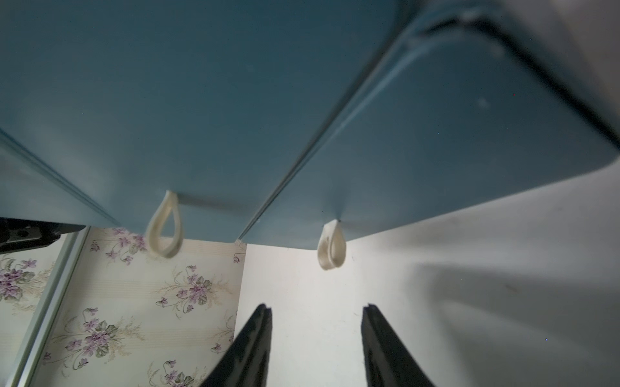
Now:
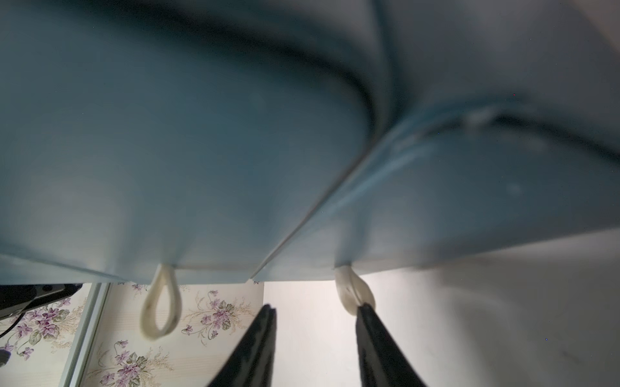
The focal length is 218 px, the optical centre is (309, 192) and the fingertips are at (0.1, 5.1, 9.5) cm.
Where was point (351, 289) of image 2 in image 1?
[329, 240]
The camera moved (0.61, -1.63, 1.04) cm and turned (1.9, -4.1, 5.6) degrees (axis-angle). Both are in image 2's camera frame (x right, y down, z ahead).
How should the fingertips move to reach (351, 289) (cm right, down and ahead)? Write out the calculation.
Same point in image 1: (329, 240)
Lens distortion: small
With the camera's turn undone = (329, 240) rotated by (-1.9, 4.1, -5.6) degrees = (350, 245)
Parallax in y = 245 - 289 = -44 px
Pixels from centre = 245 - 192 = 53 px
Depth = (focal length × move down - pixels from centre × move ahead) / parallax = (218 × (-1.63) - 53 × 1.04) / (-44) = (-355.34 - 55.12) / (-44) = -410.46 / (-44) = 9.3 cm
Right of the camera ≈ 1.8 cm
Down from the camera ≈ 3.9 cm
Offset = (right, down, depth) - fingertips = (1.8, 3.9, 9.3) - (0.1, 5.1, 9.5) = (1.7, -1.2, -0.2) cm
Between the fingers? maybe
